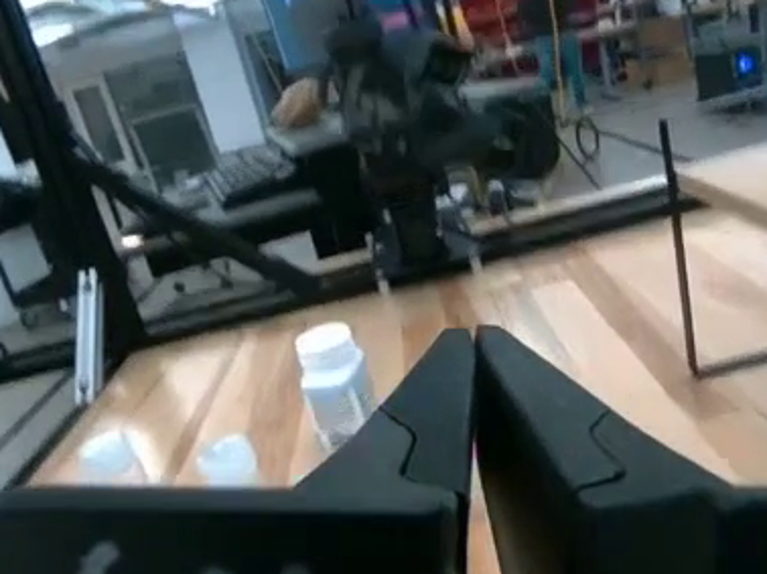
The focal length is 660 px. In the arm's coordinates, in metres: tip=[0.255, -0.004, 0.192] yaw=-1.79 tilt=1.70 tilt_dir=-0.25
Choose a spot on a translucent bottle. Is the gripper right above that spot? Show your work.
Translucent bottle: at (337, 398)
Spot straight below the gripper: below the image
Gap right in the image ≈ -0.099 m
Gap up in the image ≈ 0.307 m
Image right, in the arm's axes = (cos(yaw), sin(yaw)) = (cos(-1.79), sin(-1.79)) = (-0.217, -0.976)
Image up, in the arm's axes = (-sin(yaw), cos(yaw)) = (0.976, -0.217)
Move = gap right * image right + gap up * image up = -0.099 * (-0.217, -0.976) + 0.307 * (0.976, -0.217) = (0.321, 0.030) m
Goal = tip + move = (0.255, -0.004) + (0.321, 0.030) = (0.576, 0.026) m
Distance to move = sqrt(0.321^2 + 0.030^2) = 0.322 m
Lined up (within 0.02 m)? 0.322 >= 0.02, so no
